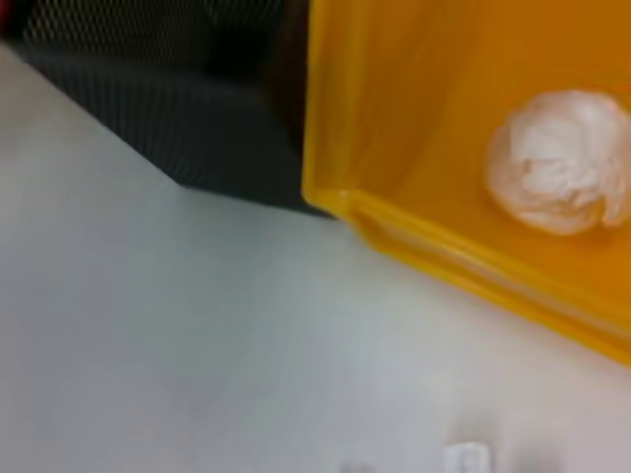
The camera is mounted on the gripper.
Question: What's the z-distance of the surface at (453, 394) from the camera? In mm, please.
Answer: About 210 mm

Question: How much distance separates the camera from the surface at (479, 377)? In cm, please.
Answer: About 21.0 cm

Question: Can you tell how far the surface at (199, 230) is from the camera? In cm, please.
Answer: About 24.4 cm

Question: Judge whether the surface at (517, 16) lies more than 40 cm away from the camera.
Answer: No

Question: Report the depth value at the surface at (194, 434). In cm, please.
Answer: About 22.6 cm

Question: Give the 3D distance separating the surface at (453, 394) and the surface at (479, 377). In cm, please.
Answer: About 1.1 cm

